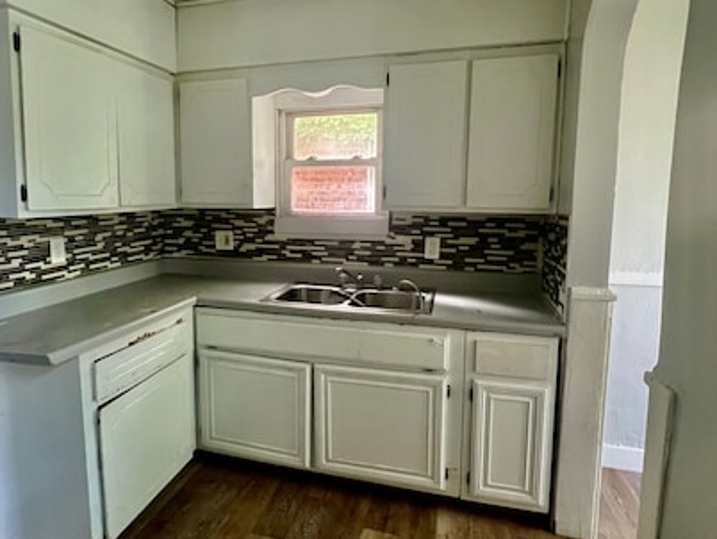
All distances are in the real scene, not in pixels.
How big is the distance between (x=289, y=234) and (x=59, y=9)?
1478 mm

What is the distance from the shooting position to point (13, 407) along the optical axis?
5.42 ft

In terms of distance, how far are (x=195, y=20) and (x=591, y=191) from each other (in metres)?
2.03

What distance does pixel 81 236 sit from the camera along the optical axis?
2204 millimetres

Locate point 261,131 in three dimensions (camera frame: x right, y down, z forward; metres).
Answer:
(-0.54, -0.75, 2.49)

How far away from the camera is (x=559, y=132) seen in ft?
6.79

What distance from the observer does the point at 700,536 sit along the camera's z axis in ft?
2.85

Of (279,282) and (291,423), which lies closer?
(291,423)

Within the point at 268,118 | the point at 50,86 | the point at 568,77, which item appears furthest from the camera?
the point at 268,118

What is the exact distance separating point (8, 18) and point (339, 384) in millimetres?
1866

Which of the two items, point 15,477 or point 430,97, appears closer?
point 15,477

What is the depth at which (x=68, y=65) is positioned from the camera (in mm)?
1721

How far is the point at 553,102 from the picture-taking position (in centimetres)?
205

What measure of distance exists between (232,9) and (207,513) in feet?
7.71

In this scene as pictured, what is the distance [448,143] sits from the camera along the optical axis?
2179 millimetres

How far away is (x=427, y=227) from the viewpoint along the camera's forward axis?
2489mm

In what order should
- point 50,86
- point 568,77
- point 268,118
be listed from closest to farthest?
1. point 50,86
2. point 568,77
3. point 268,118

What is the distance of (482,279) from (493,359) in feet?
1.84

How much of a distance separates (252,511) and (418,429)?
790 millimetres

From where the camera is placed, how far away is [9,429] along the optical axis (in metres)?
1.67

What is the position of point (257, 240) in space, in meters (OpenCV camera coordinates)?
(-0.60, -0.18, 2.71)

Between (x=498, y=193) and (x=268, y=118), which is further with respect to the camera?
(x=268, y=118)

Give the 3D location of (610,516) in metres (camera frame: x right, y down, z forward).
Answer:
(1.04, 1.03, 2.15)
